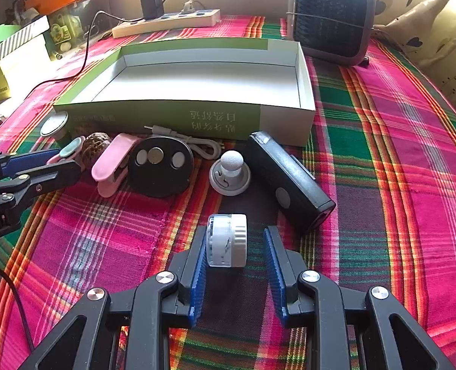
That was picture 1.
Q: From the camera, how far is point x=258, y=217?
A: 13.9 cm
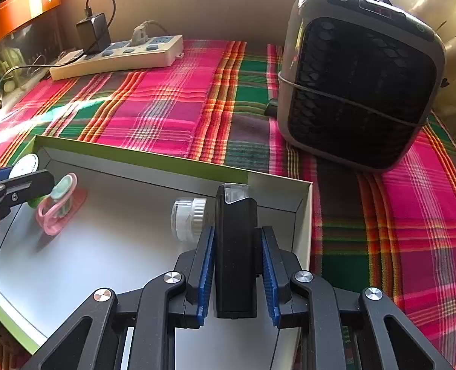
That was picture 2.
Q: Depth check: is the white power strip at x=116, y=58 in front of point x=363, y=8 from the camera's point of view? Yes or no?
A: no
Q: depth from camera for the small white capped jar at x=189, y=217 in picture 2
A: 12.5 cm
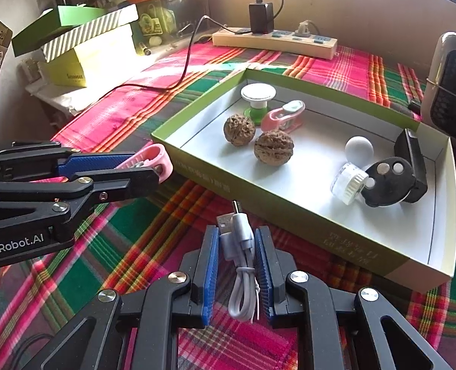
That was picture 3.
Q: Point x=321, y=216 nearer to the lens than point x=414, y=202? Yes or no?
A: yes
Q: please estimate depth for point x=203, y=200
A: 17.9 cm
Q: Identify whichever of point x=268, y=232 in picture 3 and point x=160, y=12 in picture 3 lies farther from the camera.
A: point x=160, y=12 in picture 3
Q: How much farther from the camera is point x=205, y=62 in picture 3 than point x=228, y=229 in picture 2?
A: 26.1 cm
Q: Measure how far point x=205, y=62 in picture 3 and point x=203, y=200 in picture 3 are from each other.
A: 29.6 cm
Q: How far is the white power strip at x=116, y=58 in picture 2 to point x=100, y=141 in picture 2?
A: 17.2 cm
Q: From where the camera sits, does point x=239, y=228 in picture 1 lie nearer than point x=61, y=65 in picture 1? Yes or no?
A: yes
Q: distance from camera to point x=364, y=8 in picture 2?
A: 8.8 cm
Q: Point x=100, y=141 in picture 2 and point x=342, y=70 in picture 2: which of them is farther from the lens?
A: point x=100, y=141 in picture 2
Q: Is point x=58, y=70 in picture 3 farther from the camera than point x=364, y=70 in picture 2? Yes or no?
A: yes
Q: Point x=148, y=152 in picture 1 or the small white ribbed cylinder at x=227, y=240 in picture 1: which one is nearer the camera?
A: the small white ribbed cylinder at x=227, y=240 in picture 1
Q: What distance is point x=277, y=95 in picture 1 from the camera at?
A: 21.2 cm
